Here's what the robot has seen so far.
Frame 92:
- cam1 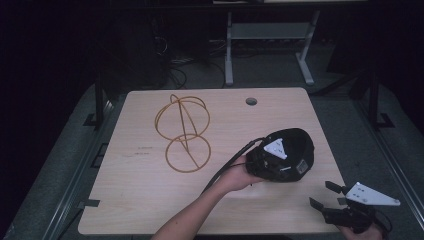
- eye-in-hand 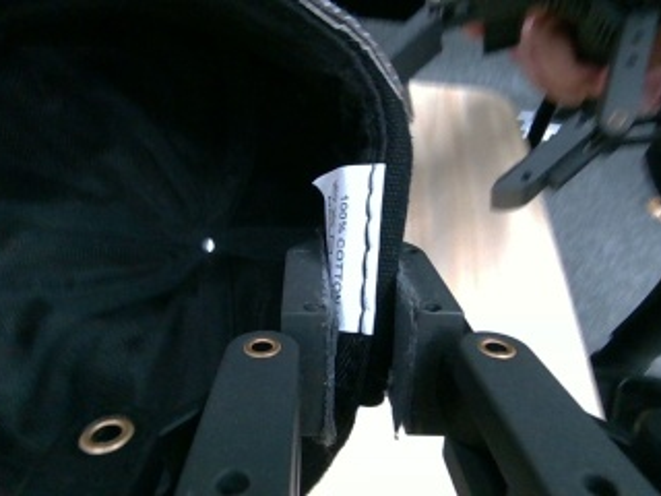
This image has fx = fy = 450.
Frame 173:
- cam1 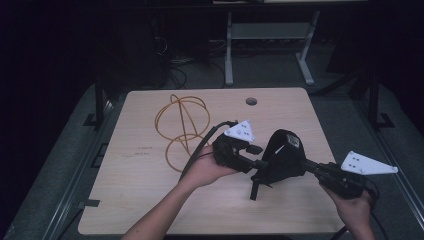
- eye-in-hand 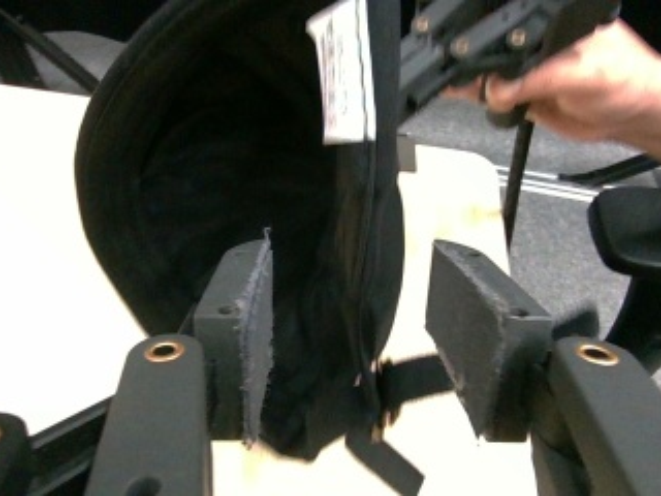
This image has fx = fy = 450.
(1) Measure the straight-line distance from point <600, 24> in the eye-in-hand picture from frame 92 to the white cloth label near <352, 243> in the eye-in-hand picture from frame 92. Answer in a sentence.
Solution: The distance separating point <600, 24> in the eye-in-hand picture from frame 92 and the white cloth label near <352, 243> in the eye-in-hand picture from frame 92 is roughly 0.174 m.
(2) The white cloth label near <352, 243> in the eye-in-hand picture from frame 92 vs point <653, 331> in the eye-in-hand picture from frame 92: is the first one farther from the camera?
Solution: no
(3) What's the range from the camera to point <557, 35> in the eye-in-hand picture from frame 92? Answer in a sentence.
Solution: The range from the camera to point <557, 35> in the eye-in-hand picture from frame 92 is 0.212 m.
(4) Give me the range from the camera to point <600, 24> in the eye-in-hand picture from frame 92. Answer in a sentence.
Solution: Looking through the camera, point <600, 24> in the eye-in-hand picture from frame 92 is about 0.190 m away.
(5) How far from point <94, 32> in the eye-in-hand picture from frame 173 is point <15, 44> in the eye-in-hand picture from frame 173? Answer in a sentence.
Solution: The real-world distance between point <15, 44> in the eye-in-hand picture from frame 173 and point <94, 32> in the eye-in-hand picture from frame 173 is approximately 0.194 m.
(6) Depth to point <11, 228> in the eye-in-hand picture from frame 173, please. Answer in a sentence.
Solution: The camera sees point <11, 228> in the eye-in-hand picture from frame 173 at a depth of 0.331 m.
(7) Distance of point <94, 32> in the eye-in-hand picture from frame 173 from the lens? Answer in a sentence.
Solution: The distance from the camera to point <94, 32> in the eye-in-hand picture from frame 173 is 1.143 m.
